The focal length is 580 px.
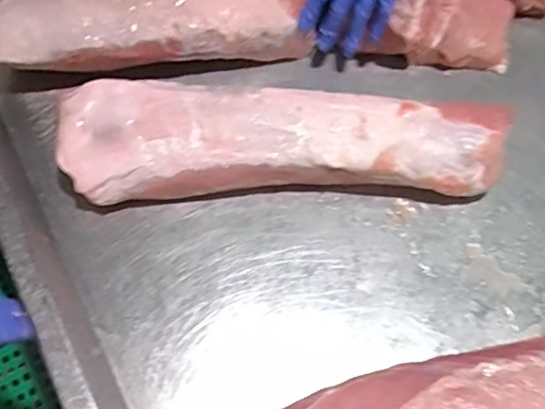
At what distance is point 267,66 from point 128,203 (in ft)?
0.91

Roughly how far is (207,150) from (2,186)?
23.1 cm

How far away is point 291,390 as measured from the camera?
0.58m

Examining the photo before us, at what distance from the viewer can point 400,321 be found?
2.027 feet

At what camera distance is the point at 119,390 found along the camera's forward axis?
565 millimetres

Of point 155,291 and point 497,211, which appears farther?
point 497,211

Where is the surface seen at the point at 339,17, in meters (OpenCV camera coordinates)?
(0.084, -0.234, 0.723)

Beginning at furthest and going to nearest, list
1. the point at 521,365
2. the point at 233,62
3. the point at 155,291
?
the point at 233,62 → the point at 155,291 → the point at 521,365

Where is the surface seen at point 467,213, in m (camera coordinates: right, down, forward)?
(0.231, 0.011, 0.680)

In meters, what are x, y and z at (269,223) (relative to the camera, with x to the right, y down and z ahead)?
(-0.004, 0.022, 0.661)

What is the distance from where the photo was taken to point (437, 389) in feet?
1.73

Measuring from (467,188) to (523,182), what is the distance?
0.10 metres

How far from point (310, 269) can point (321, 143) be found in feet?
0.46

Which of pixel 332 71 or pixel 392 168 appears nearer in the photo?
pixel 392 168

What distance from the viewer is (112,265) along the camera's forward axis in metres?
0.62

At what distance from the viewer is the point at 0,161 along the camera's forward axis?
25.89 inches

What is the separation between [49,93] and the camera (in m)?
0.72

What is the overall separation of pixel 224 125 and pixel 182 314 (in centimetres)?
21.2

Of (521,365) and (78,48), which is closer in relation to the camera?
(521,365)

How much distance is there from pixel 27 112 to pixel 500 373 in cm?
61.2

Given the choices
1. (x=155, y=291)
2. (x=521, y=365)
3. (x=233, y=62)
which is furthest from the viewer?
(x=233, y=62)

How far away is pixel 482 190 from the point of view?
662 mm

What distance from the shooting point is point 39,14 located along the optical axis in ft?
2.21
